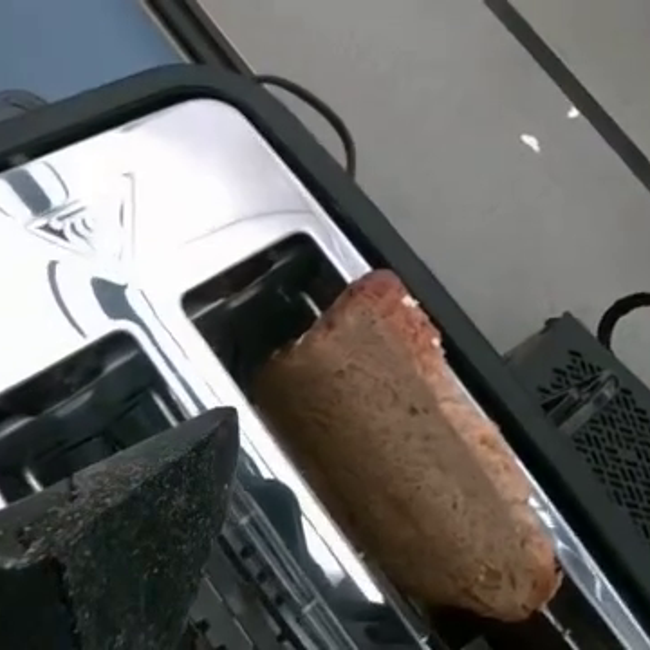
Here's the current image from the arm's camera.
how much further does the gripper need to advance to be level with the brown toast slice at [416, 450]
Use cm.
~1 centimeter.

